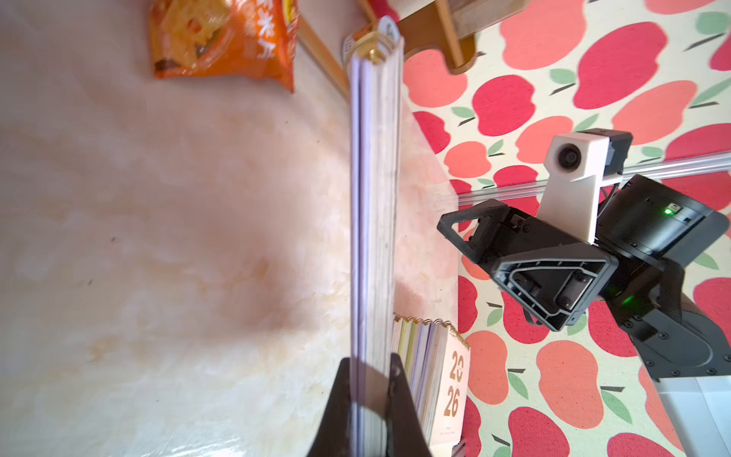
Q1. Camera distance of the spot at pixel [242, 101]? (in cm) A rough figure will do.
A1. 24 cm.

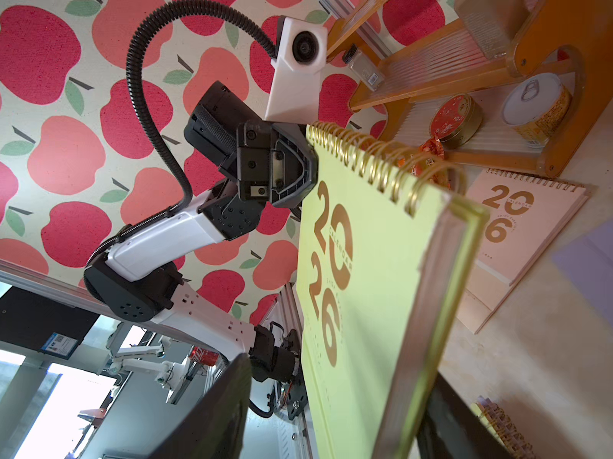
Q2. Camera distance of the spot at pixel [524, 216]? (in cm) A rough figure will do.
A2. 33 cm.

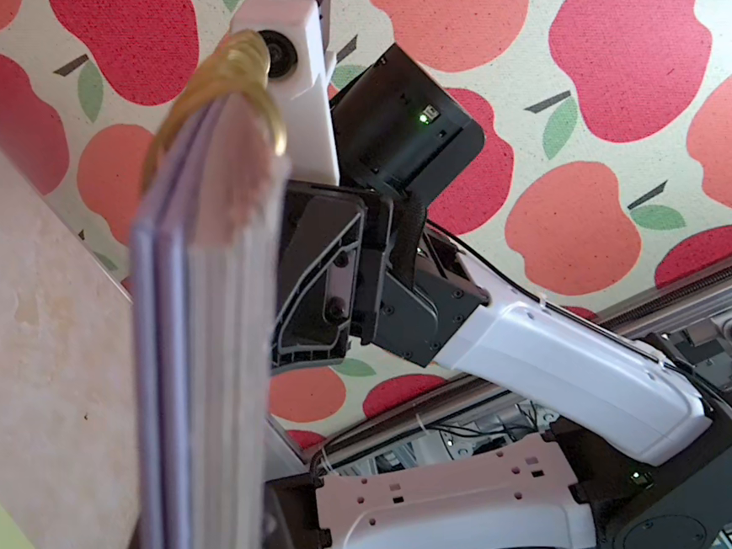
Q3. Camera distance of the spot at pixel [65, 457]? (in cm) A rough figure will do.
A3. 44 cm.

